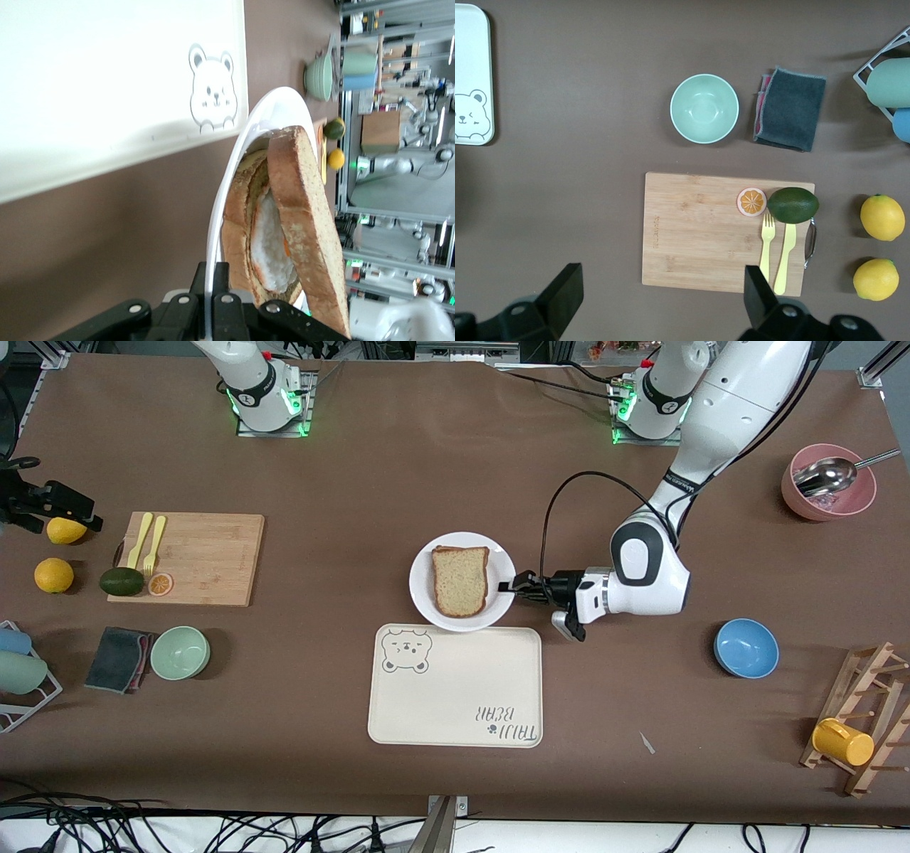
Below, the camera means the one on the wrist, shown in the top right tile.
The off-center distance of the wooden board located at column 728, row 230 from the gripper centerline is 10.2 centimeters to the right.
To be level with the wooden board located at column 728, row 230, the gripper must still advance 37.2 centimeters.
